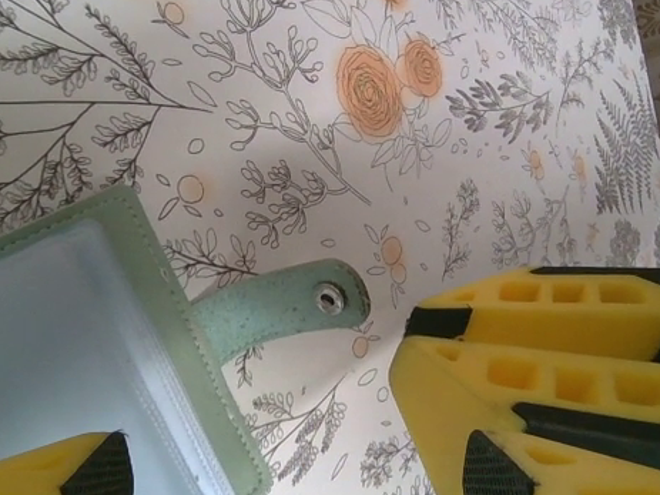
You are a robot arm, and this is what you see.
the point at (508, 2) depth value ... 12.6 inches.
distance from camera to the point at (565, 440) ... 4.1 inches.
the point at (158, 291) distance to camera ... 6.0 inches.
